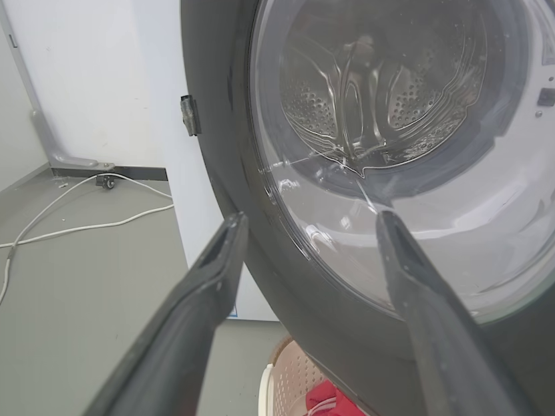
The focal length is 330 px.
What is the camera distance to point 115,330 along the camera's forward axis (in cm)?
71.1

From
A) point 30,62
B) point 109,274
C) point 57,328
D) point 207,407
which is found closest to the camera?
point 207,407

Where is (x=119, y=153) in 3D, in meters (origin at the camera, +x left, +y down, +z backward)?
(0.541, -0.188, -1.193)

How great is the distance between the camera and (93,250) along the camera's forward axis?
93.0 centimetres

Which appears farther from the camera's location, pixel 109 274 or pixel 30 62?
pixel 30 62

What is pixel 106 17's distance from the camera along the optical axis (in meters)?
0.95

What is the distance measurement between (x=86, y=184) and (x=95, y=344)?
0.72m

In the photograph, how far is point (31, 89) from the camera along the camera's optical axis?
110.7cm

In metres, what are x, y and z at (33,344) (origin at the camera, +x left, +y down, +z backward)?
(0.481, 0.270, -0.697)

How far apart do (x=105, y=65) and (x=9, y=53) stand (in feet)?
0.92

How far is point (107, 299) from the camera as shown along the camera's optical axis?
0.79 metres

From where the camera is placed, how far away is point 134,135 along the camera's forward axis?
114.7cm

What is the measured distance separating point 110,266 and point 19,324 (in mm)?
207

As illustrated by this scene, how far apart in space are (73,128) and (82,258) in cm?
50.5

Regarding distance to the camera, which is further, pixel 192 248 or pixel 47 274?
pixel 47 274

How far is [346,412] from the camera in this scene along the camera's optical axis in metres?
0.47

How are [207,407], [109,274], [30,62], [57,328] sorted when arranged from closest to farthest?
[207,407] → [57,328] → [109,274] → [30,62]

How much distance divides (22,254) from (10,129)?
0.42 meters

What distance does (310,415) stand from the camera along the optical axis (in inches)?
19.24

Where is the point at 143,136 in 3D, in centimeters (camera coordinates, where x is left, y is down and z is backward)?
(44.3, -24.0, -114.5)

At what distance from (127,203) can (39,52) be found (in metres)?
0.52

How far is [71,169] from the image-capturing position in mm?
1230

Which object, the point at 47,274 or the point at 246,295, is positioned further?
the point at 47,274
